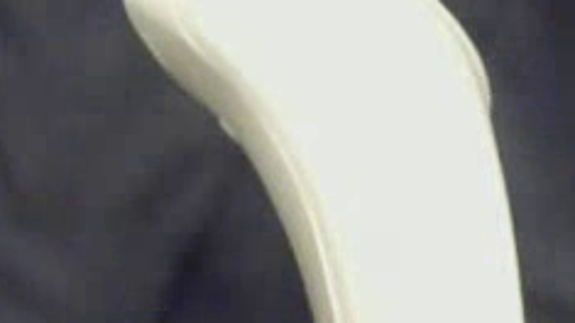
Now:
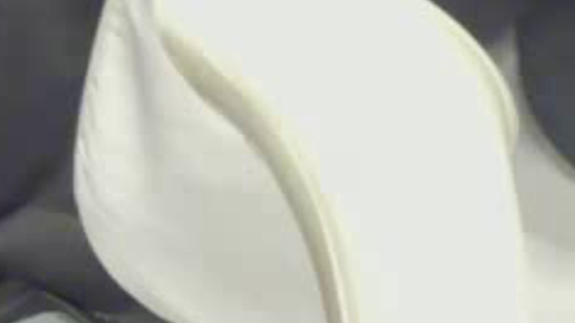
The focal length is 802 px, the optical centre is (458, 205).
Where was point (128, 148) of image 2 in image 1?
out of view
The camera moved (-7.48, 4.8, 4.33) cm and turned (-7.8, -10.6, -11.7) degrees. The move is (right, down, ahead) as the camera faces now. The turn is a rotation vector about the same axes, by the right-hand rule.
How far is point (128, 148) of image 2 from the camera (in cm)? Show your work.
In image 1: out of view, so can't triangulate
Depth by eye ≈ 31.2 cm
